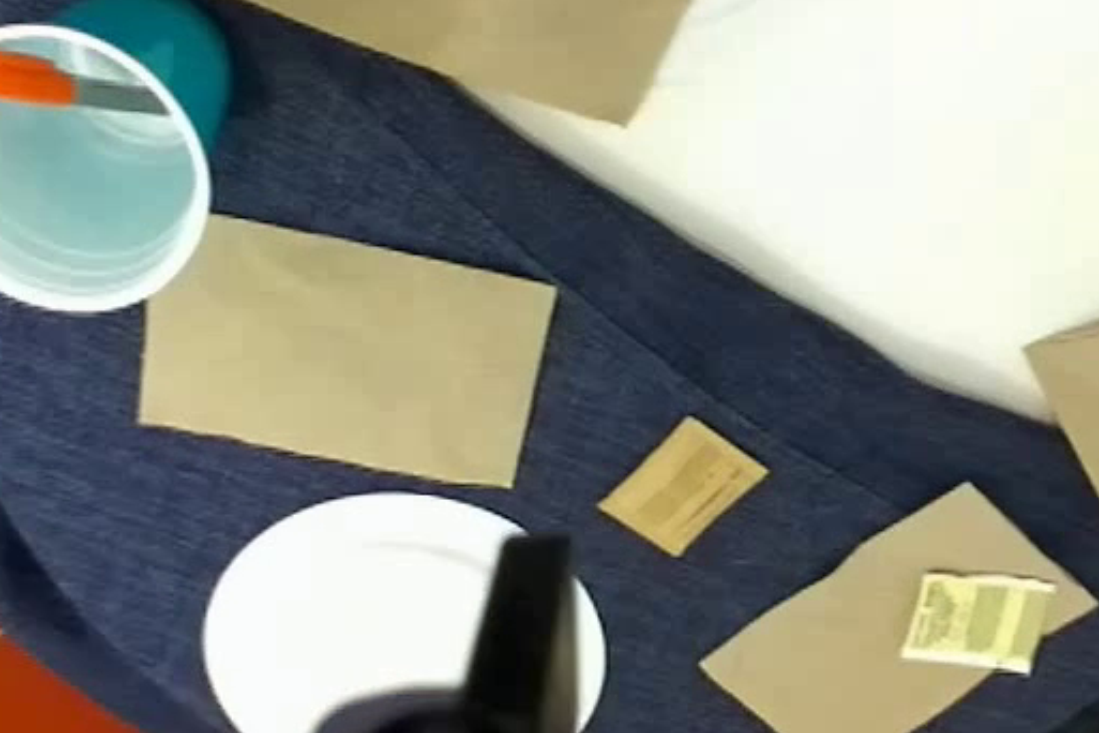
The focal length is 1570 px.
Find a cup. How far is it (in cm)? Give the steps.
Location: (54, 189)
Endpoints: (54, 24), (54, 309)
Size in pixels = 309 − 24 = 285 px
Actual size ≈ 9.9 cm
Distance = focal length × actual size / size in pixels = 1570 × 9.9 / 285 = 54.5 cm
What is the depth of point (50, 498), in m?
0.71
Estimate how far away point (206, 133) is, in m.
0.57
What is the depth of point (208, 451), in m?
0.70
